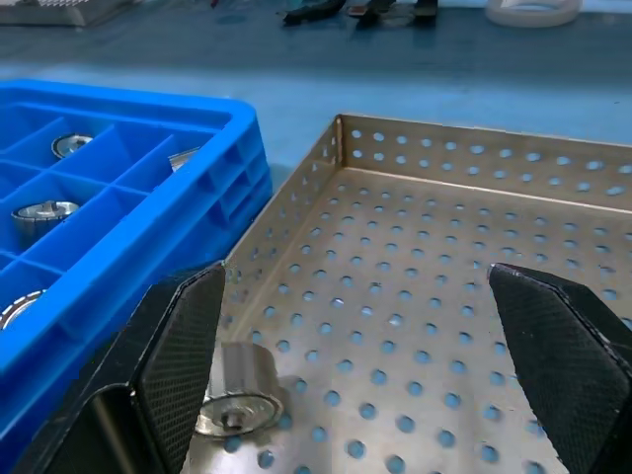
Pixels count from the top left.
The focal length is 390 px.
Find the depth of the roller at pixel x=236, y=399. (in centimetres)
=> About 13.2 centimetres.
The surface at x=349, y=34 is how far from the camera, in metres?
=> Depth: 0.477 metres.
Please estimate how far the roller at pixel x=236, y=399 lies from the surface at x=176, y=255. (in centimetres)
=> approx 7.6 centimetres
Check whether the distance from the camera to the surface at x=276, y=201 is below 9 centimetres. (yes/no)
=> no
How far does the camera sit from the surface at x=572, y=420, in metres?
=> Around 0.068 metres.
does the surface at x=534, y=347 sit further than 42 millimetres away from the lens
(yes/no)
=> yes
